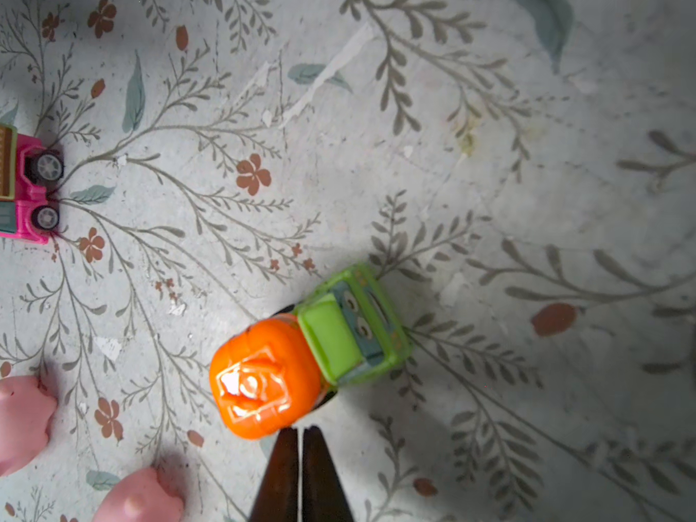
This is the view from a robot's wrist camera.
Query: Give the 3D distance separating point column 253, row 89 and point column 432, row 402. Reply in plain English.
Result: Measured in 3D, the distance from point column 253, row 89 to point column 432, row 402 is 11.6 centimetres.
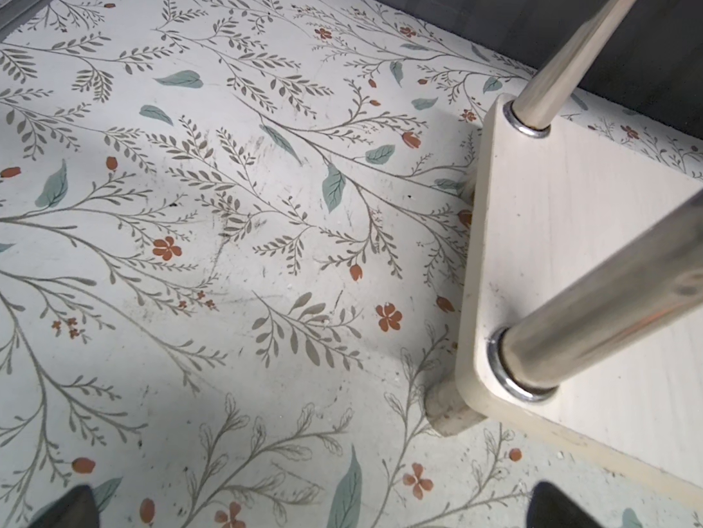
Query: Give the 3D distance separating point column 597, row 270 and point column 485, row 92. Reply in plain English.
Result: Measured in 3D, the distance from point column 597, row 270 to point column 485, row 92 is 31.4 centimetres.
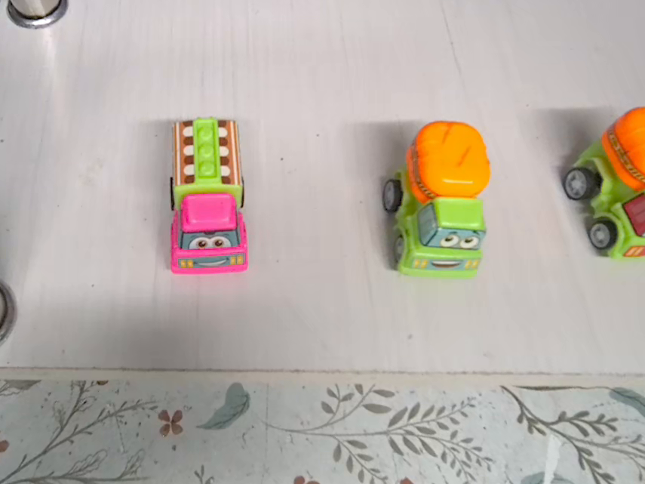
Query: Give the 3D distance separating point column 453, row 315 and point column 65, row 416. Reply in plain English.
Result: Measured in 3D, the distance from point column 453, row 315 to point column 65, row 416 is 17.6 centimetres.
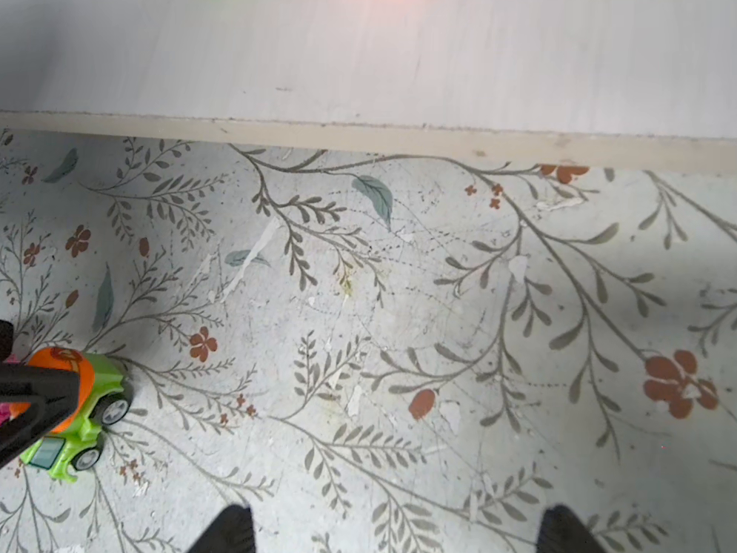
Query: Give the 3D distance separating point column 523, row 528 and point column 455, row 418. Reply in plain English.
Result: Measured in 3D, the distance from point column 523, row 528 to point column 455, row 418 is 3.6 centimetres.
